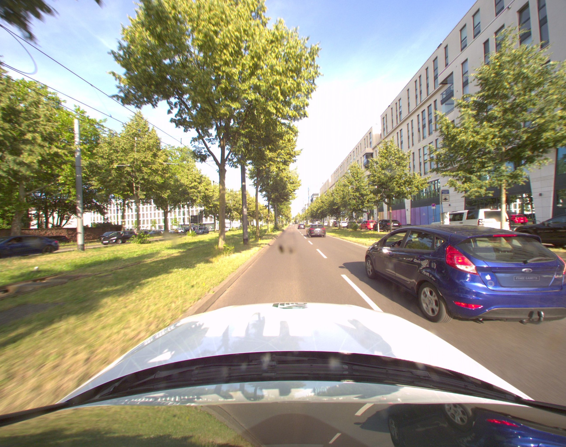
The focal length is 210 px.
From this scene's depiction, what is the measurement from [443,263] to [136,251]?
1514 cm

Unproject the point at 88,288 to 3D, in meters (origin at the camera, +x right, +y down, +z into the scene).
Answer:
(-4.80, 1.59, 5.13)

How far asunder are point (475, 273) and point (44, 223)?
65245mm

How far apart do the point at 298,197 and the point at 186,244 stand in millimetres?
15078

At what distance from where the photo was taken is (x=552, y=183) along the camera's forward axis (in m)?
17.7

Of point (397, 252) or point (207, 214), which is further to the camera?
point (207, 214)

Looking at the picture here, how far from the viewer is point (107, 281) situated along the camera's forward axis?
227 inches

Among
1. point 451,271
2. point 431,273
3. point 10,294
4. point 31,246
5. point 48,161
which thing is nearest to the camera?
point 451,271

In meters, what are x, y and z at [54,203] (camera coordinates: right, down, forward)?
(-39.18, -3.11, 35.60)

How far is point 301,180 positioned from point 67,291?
25383mm

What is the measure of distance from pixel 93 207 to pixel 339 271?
47.1 metres

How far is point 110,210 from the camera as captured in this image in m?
39.9

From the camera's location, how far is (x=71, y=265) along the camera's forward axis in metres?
7.92

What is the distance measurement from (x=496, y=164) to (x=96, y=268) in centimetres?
1612

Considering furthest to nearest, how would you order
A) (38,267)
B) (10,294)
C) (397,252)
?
(38,267), (10,294), (397,252)

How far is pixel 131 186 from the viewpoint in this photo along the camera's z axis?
66.9 feet

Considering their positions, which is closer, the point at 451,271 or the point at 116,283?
the point at 451,271

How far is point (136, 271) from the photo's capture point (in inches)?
277

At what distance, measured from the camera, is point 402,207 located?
4197 cm

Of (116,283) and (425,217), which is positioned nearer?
(116,283)

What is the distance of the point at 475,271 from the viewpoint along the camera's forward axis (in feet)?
8.30

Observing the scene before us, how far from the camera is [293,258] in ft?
30.2

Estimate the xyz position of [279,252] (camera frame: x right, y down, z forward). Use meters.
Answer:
(-0.40, 1.56, 11.14)
